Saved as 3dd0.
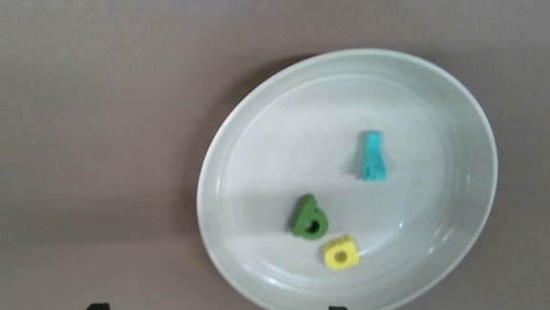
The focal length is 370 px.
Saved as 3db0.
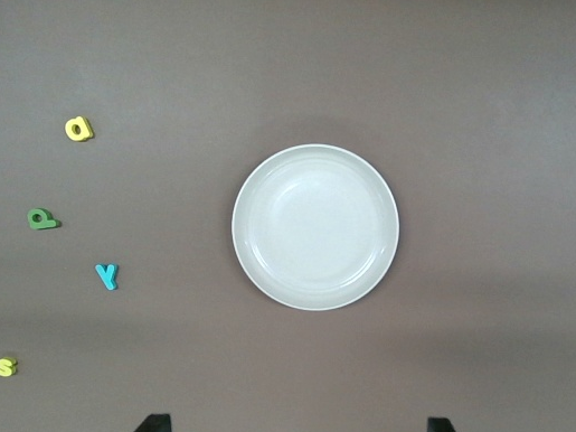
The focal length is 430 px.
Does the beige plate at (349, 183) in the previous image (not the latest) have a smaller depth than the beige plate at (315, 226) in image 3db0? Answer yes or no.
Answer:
yes
